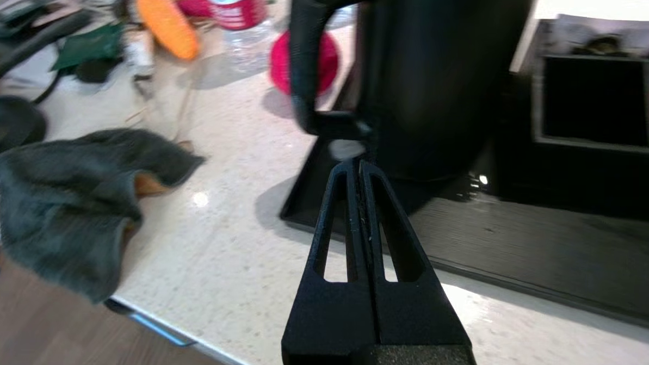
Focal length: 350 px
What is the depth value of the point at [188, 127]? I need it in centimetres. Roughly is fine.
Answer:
I'd say 40 cm.
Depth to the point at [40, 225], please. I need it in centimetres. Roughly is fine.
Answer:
About 32 cm.
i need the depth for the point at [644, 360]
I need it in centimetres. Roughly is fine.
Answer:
Estimated at 24 cm.
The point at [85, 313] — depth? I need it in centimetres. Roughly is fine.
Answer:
106 cm from the camera.
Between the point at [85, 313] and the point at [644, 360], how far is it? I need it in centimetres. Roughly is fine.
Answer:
Best guess: 129 cm.
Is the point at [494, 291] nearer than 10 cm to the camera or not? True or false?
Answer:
False.
